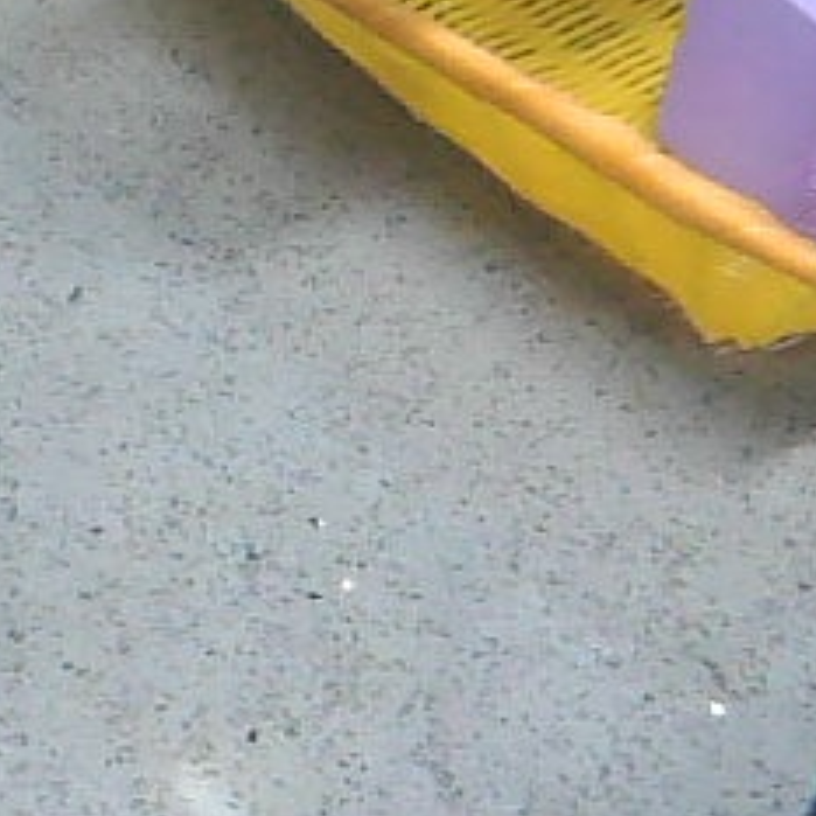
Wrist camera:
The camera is 27.6 centimeters above the countertop.
